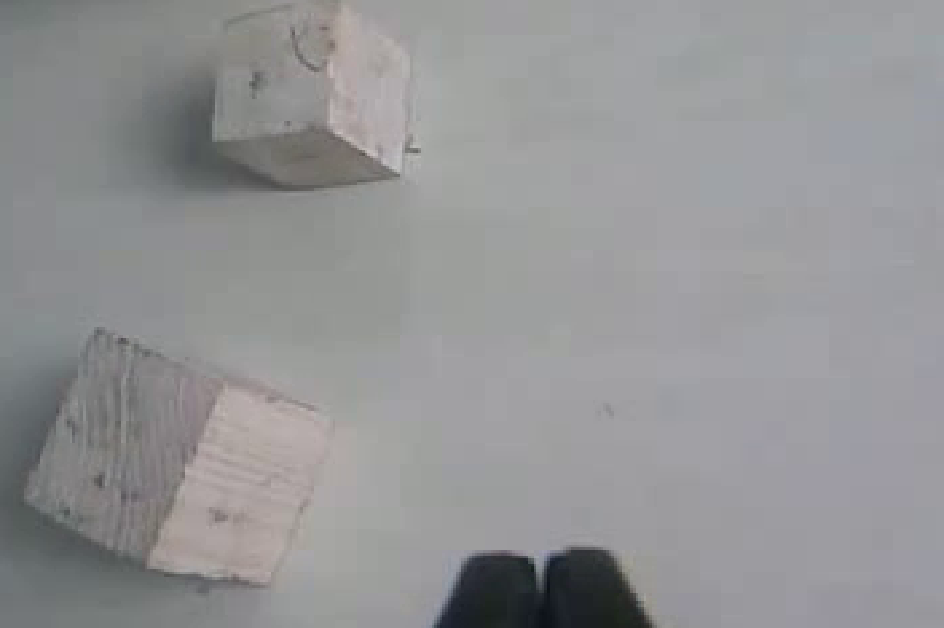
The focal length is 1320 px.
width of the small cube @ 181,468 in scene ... 0.048 m.
